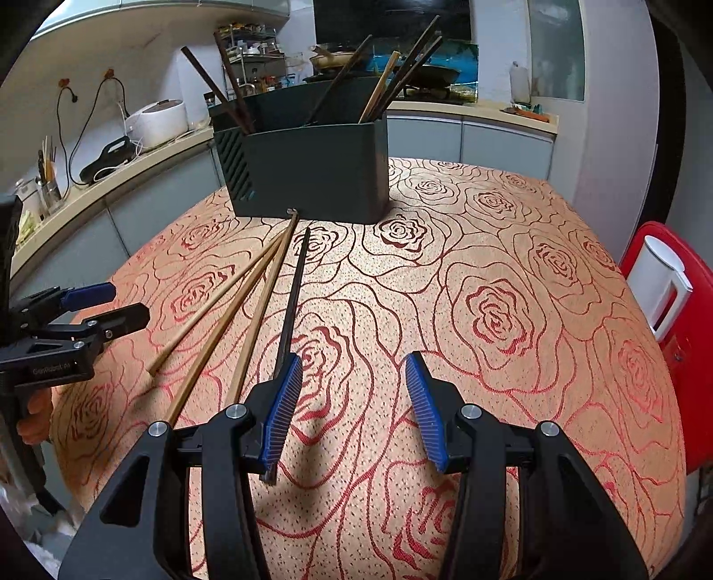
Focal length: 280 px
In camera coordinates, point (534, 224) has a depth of 292 millimetres.
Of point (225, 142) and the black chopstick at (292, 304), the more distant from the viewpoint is point (225, 142).
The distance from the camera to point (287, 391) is 97 millimetres.
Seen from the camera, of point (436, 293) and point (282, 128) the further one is point (282, 128).
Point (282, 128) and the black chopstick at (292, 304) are 229 millimetres apart.
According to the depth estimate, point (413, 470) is 114 millimetres from the camera.
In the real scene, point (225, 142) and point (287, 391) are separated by 318 millimetres, point to point.
